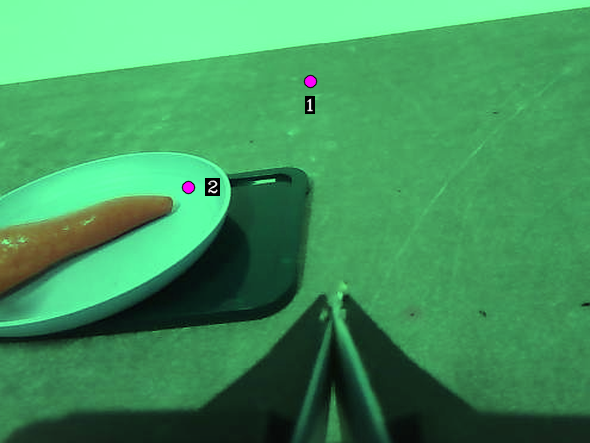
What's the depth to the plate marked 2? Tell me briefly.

About 41.7 cm from the camera.

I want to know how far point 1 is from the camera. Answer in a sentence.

The camera is 61.1 cm from point 1.

